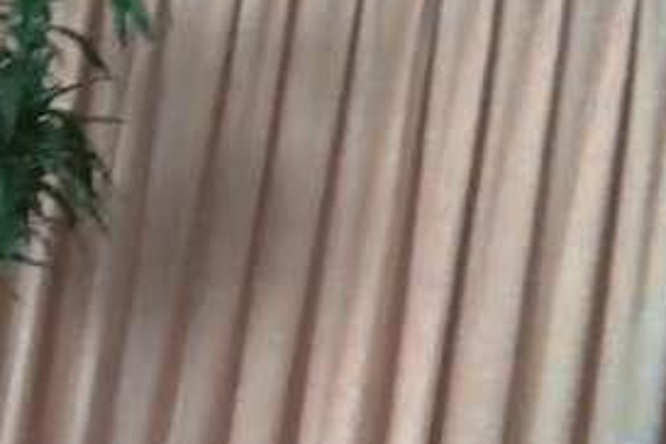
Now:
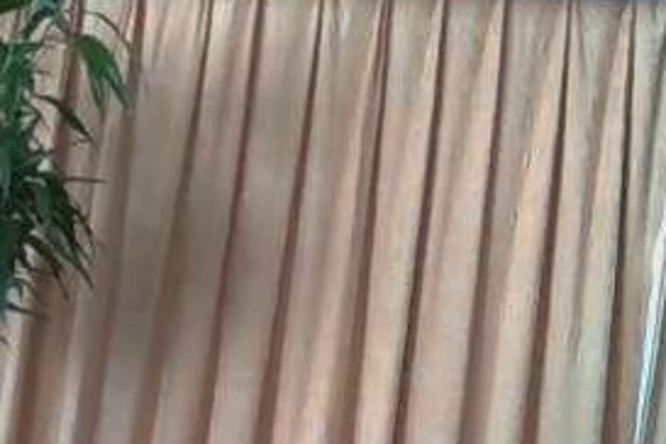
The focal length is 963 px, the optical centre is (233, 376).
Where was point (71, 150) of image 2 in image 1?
[91, 88]
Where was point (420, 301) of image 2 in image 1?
[469, 262]
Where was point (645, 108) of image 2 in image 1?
out of view
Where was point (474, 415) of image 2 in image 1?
[524, 389]
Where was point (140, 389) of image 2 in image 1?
[162, 351]
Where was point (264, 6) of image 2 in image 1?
out of view
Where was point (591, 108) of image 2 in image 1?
out of view
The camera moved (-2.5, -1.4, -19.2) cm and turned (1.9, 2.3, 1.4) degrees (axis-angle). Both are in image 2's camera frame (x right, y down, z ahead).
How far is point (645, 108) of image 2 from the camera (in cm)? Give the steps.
Match in image 1: out of view, so can't triangulate
Estimated depth ≈ 258.4 cm
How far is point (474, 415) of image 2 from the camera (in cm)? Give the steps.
Match in image 1: (524, 389)
Lens distortion: small
Without the rotation = (524, 389) rotated by (-1.9, -2.3, -1.4) degrees = (483, 414)
Disparity in x = 483 − 474 = 9 px, too small to triangulate
Estimated depth ≈ 258.9 cm
